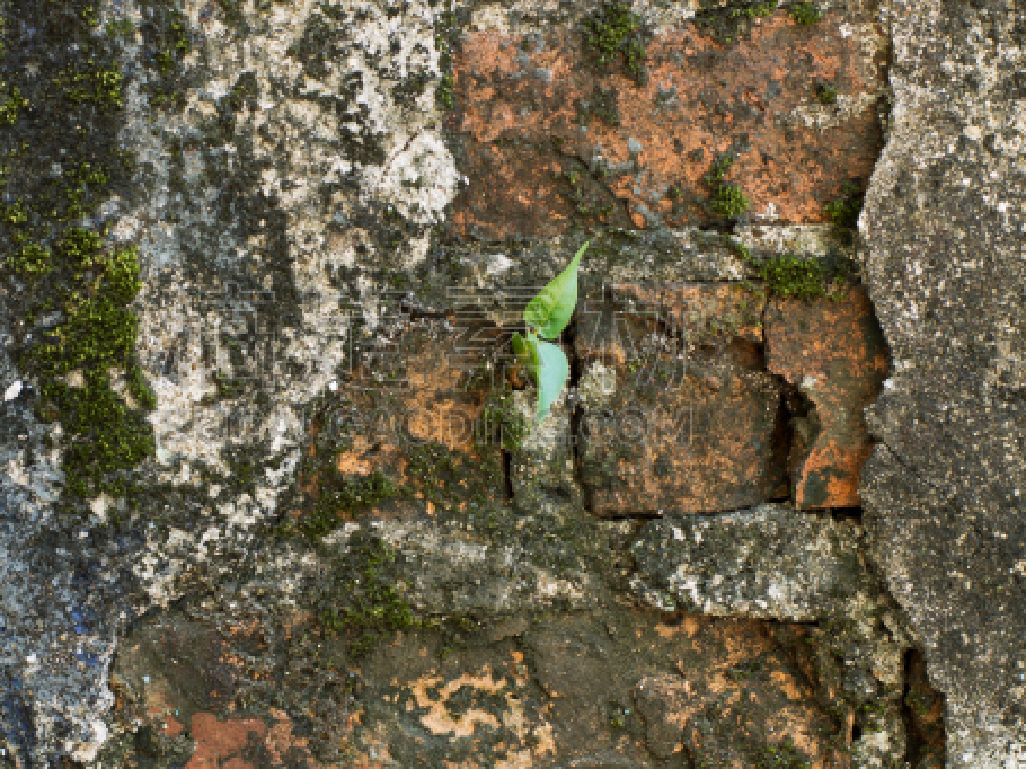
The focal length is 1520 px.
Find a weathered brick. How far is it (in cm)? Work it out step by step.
Location: (533, 725)
Edge pixels: (147, 752), (844, 704)
Span in the image = sqrt((844 - 147)^2 + (752 - 704)^2) = 699 px
True span: about 22.8 cm
Depth = focal length * true span / span in the image = 1520 * 22.8 / 699 = 49.6 cm
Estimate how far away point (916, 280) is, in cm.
48.4
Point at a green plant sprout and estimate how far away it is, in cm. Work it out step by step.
Location: (546, 332)
Edge pixels: (537, 418), (582, 244)
Span in the image = sqrt((582 - 537)^2 + (418 - 244)^2) = 180 px
True span: about 5.7 cm
Depth = focal length * true span / span in the image = 1520 * 5.7 / 180 = 48.1 cm
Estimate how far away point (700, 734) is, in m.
0.502
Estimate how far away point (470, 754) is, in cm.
49.4
